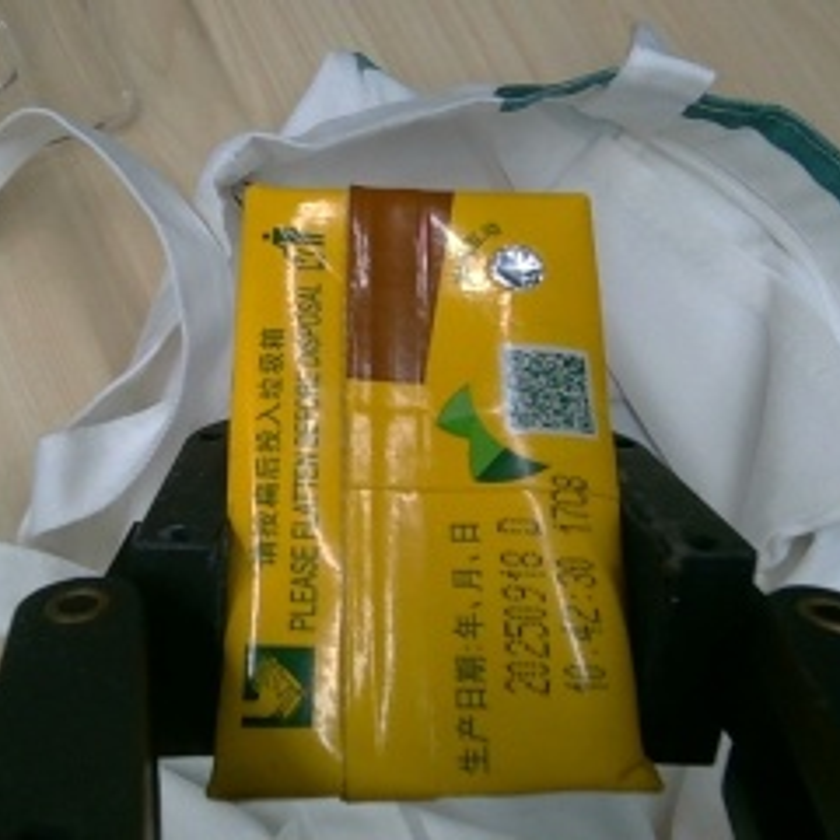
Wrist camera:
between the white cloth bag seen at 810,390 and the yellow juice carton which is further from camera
white cloth bag
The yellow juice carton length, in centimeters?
6.2
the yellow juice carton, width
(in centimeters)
3.9
